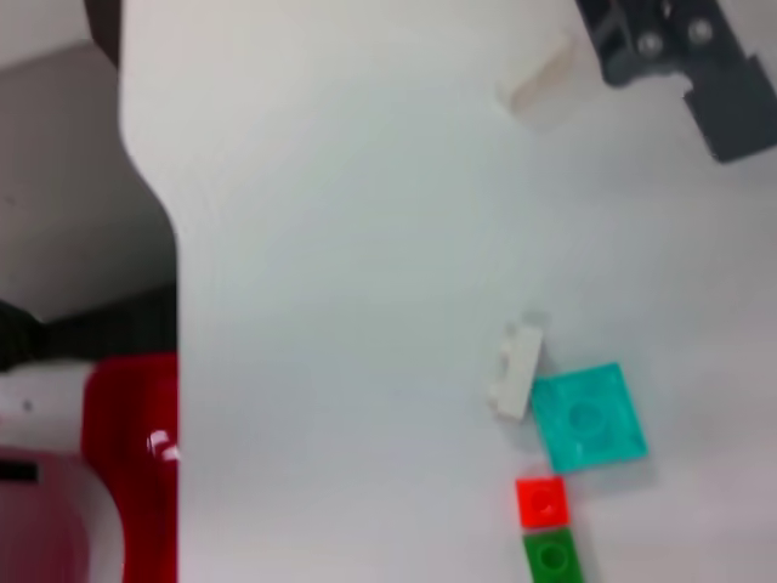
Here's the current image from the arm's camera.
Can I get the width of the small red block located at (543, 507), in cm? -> Something like 1.6 cm.
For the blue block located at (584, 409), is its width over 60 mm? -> no
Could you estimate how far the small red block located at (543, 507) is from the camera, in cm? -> Approximately 24.2 cm.
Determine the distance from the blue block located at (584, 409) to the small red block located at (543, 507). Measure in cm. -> Just about 3.5 cm.
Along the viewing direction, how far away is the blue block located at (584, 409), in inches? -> I'd say 9.7 in.
